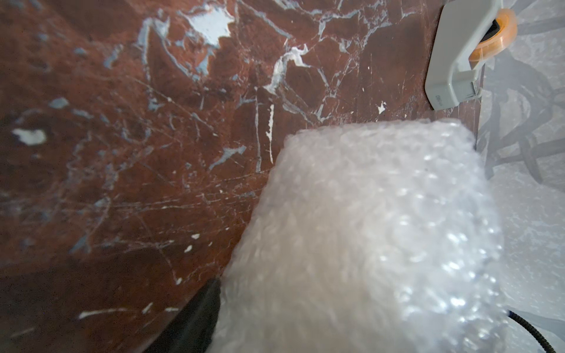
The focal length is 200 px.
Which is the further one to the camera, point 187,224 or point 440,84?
point 440,84

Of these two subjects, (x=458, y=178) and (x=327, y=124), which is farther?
(x=327, y=124)

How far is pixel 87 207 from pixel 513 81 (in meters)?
0.704

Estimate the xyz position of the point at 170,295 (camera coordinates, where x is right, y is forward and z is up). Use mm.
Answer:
(-51, 92, -53)

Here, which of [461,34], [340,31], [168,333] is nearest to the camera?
[168,333]

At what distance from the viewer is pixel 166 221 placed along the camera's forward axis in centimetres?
8.8

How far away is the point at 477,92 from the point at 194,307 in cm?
32.4

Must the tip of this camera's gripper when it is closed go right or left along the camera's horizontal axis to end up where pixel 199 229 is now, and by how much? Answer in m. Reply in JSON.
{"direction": "left", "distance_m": 0.040}

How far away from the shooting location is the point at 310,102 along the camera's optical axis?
0.132 m

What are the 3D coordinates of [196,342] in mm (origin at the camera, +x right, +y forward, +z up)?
(-30, 69, -55)

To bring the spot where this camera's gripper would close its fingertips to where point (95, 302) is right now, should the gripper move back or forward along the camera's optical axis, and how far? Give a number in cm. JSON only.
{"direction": "back", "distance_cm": 1.9}

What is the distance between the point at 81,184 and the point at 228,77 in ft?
0.238

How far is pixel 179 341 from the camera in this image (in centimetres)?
6.1

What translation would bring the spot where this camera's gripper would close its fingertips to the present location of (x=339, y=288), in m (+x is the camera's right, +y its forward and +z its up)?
(0.016, -0.043, 0.022)

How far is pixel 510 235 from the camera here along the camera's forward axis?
456 mm

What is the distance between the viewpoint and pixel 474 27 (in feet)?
0.704

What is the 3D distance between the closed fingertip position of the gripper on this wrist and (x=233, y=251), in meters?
0.031

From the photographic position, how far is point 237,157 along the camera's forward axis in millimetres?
105

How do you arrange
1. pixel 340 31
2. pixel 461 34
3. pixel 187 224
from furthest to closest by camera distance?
pixel 461 34
pixel 340 31
pixel 187 224

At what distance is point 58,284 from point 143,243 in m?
0.026

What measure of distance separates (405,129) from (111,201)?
0.119 meters

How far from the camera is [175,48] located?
8.4 centimetres

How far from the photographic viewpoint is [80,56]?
68 millimetres

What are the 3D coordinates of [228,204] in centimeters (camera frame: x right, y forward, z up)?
(-2.8, 10.4, -1.5)

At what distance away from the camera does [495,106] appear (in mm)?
451
